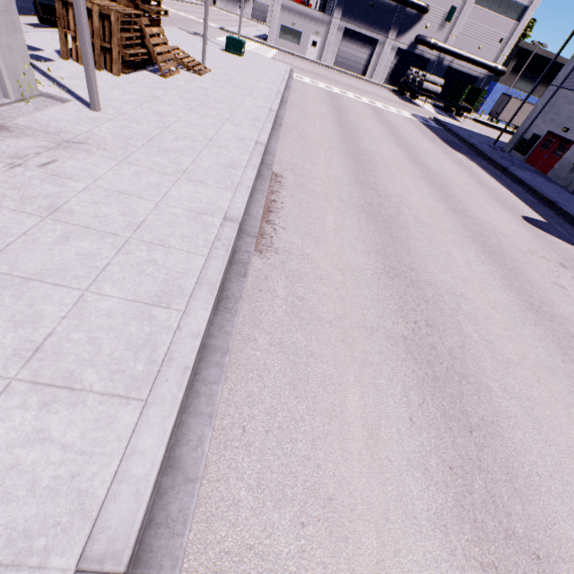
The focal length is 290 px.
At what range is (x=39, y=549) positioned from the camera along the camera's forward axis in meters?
2.06

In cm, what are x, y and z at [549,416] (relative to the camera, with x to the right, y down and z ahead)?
(425, 210, 464)

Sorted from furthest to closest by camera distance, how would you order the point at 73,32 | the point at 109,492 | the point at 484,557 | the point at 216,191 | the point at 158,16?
1. the point at 158,16
2. the point at 73,32
3. the point at 216,191
4. the point at 484,557
5. the point at 109,492

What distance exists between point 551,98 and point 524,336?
2721 cm

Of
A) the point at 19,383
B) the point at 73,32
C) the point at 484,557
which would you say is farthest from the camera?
the point at 73,32

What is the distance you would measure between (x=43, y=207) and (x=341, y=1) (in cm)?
4995

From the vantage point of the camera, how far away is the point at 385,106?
89.2 ft

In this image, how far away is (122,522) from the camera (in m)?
2.26

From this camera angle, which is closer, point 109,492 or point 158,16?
point 109,492

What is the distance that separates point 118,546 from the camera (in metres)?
2.16

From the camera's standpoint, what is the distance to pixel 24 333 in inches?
123

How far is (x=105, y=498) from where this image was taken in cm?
234

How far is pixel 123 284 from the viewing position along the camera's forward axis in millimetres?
3932

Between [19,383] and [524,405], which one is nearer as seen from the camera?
[19,383]

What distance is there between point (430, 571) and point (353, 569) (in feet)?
2.64

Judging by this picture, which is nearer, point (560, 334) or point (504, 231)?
point (560, 334)

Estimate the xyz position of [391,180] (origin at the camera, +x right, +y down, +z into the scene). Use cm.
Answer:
(412, -419, 1131)

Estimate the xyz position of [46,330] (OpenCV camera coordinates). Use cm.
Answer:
(-269, 49, 320)

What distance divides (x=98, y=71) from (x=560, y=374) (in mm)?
16161

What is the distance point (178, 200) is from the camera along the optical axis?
5.78 m

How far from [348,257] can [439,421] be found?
3593 mm

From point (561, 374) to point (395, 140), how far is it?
15.7 meters

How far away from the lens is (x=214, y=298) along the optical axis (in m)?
4.19
